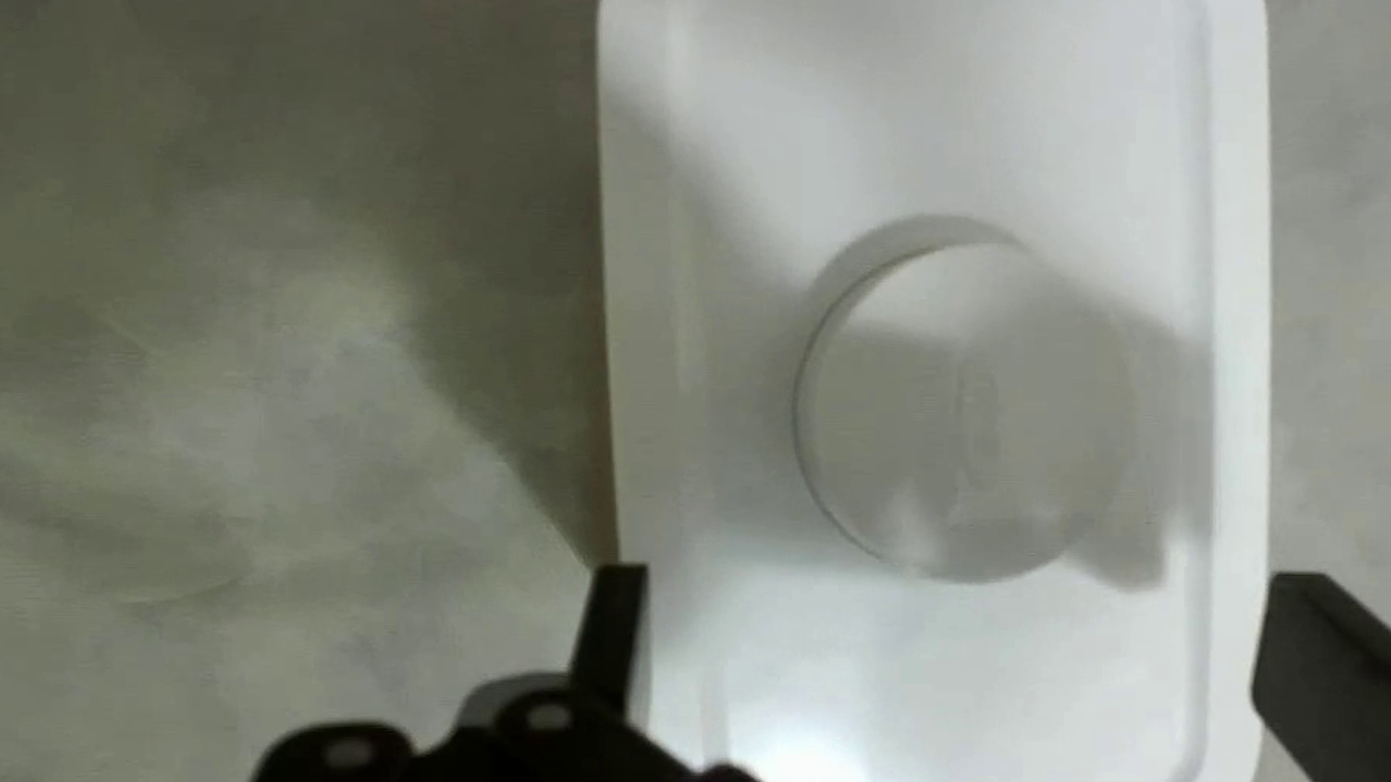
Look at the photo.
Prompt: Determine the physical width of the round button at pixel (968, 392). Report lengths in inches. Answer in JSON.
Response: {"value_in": 2.1}

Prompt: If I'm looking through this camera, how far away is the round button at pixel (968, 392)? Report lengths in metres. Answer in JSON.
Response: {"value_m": 0.170}

